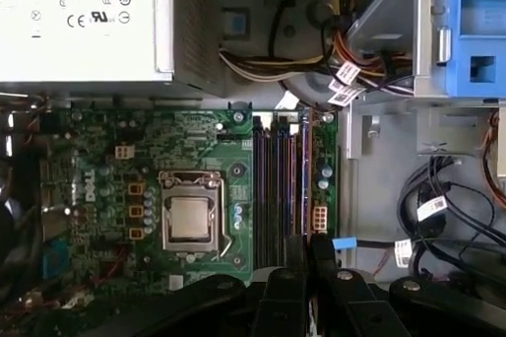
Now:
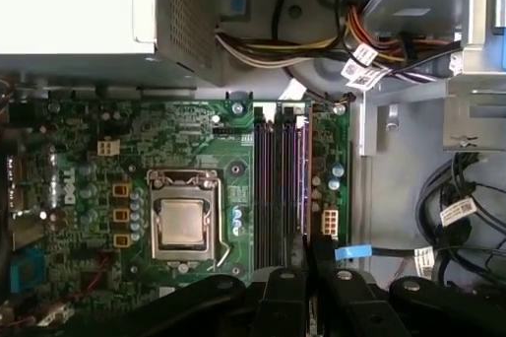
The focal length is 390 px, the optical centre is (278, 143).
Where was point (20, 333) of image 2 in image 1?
[47, 315]
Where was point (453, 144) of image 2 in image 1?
[424, 149]
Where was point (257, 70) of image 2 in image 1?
[255, 83]
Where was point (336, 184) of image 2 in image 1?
[325, 184]
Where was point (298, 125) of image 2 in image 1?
[292, 132]
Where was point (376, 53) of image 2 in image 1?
[359, 70]
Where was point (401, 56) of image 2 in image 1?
[381, 72]
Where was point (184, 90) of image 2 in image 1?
[191, 100]
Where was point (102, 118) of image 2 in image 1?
[119, 126]
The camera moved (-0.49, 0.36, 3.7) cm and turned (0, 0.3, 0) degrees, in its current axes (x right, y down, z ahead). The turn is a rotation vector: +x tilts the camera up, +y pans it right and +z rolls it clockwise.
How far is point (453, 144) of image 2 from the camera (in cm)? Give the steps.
Match in image 1: (424, 149)
Lens distortion: small
With the camera's turn undone = (424, 149) rotated by (0, -0.3, 0) degrees = (422, 149)
Disparity in x = 422 - 453 = -31 px
Pixels from centre = 422 - 278 = 144 px
Depth = (focal length * move right - pixels from centre * move ahead) / disparity = (390 * (-0.49) - 144 * 3.7) / (-31) = (-191.1 - 532.8) / (-31) = -723.9 / (-31) = 23.4 cm
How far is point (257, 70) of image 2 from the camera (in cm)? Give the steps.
Match in image 1: (255, 83)
Lens distortion: small
With the camera's turn undone = (255, 83) rotated by (0, -0.3, 0) degrees = (253, 83)
Disparity in y = 83 - 70 = 13 px
Pixels from centre = 83 - 143 = -60 px
Depth = (focal length * move down - pixels from centre * move ahead) / disparity = (390 * 0.36 - (-60) * 3.7) / 13 = (140.4 - (-222)) / 13 = 362.4 / 13 = 27.9 cm
